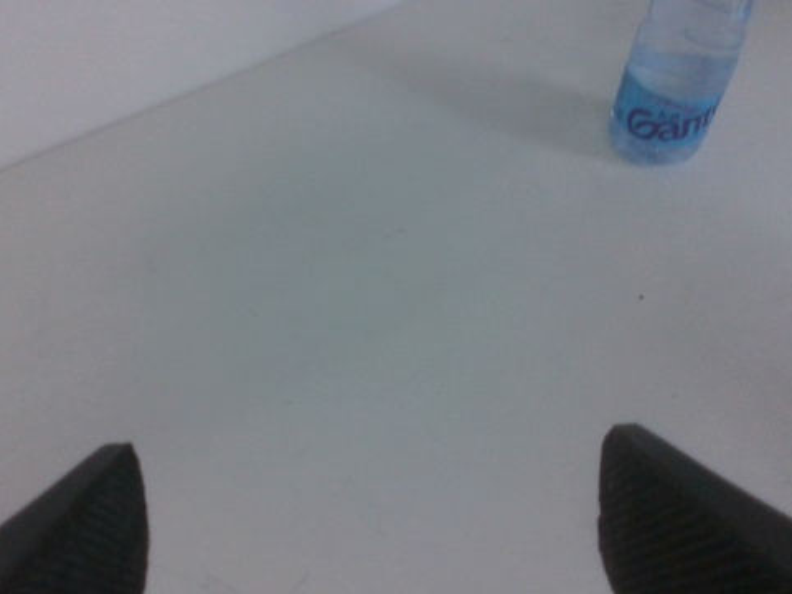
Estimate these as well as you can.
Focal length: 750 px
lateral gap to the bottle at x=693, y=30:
right: 7.7 inches
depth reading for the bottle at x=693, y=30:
17.3 inches
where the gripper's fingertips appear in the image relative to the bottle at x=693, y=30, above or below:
below
